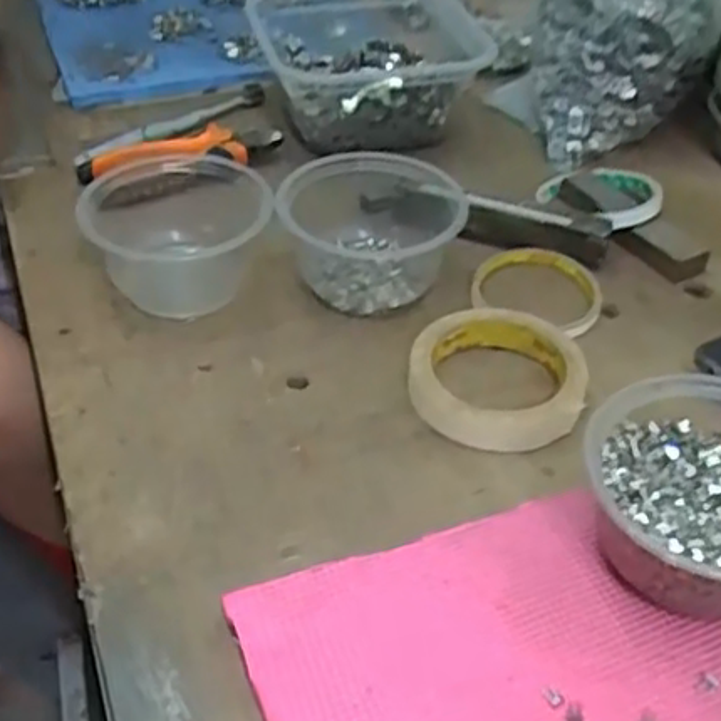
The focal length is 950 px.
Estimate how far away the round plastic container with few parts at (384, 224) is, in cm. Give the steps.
Opposite edges: (275, 211), (468, 211)
True size ≈ 12.6 cm
Apparent size = 468 − 275 = 193 px
Depth = focal length × true size / apparent size = 950 × 12.6 / 193 = 62.0 cm
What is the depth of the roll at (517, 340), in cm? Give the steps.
Opposite edges: (407, 380), (588, 380)
True size ≈ 10.4 cm
Apparent size = 588 − 407 = 181 px
Depth = focal length × true size / apparent size = 950 × 10.4 / 181 = 54.6 cm
